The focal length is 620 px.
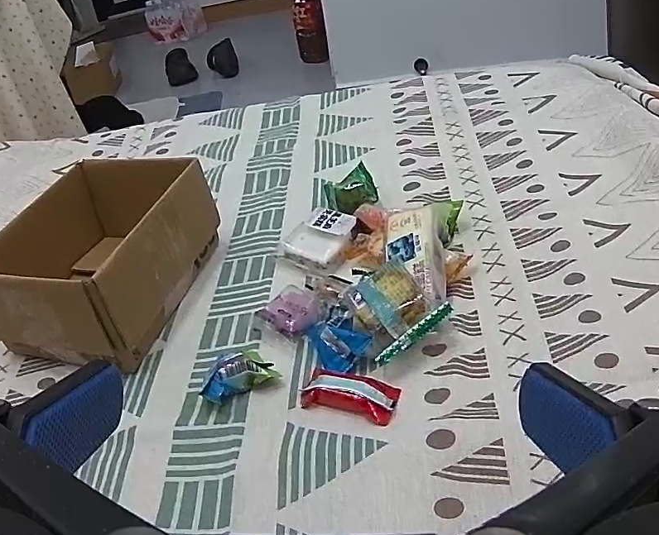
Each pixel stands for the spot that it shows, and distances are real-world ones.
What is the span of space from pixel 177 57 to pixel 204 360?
203.5cm

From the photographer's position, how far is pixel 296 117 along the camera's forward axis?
825mm

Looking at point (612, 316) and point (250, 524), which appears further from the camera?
point (612, 316)

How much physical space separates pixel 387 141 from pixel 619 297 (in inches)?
14.12

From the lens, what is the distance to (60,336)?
1.544 ft

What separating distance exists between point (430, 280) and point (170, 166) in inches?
11.10

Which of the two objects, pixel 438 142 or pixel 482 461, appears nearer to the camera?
pixel 482 461

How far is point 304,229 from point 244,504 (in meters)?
0.280

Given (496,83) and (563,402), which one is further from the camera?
(496,83)

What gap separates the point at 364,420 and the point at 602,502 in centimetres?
35.8

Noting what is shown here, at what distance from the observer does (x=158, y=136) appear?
86.2 cm

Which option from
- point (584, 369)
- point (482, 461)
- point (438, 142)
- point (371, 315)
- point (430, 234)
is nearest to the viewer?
point (482, 461)

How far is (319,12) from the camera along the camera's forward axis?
2.043 m

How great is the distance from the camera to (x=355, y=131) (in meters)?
0.756

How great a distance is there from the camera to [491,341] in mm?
449

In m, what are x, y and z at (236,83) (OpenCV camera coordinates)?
(-0.344, -0.678, 2.189)

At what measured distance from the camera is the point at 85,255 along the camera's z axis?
631mm

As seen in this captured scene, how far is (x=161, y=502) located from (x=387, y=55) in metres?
1.619

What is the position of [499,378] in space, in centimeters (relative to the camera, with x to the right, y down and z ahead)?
(11.9, 7.9, 41.8)

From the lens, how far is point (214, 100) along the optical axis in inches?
82.01

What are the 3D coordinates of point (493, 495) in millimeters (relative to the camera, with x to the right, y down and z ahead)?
(98, 138, 343)

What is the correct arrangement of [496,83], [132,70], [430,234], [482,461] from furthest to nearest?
[132,70], [496,83], [430,234], [482,461]

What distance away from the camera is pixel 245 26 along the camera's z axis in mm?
2685
